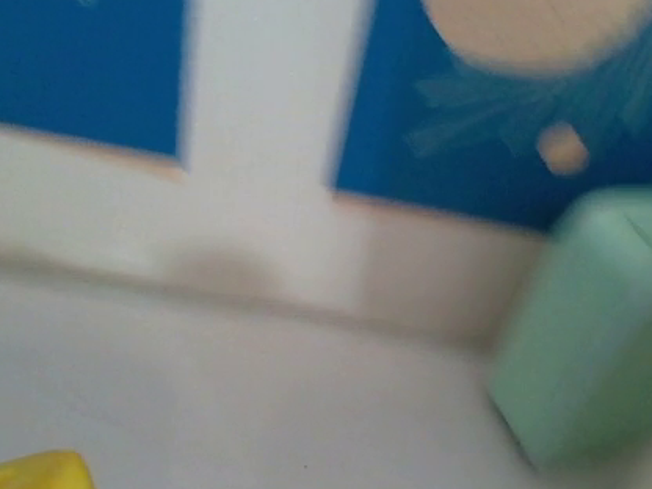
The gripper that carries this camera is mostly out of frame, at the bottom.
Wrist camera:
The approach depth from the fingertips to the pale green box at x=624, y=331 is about 11 inches.
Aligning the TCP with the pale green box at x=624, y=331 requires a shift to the right.
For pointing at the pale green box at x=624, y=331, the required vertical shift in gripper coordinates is down.
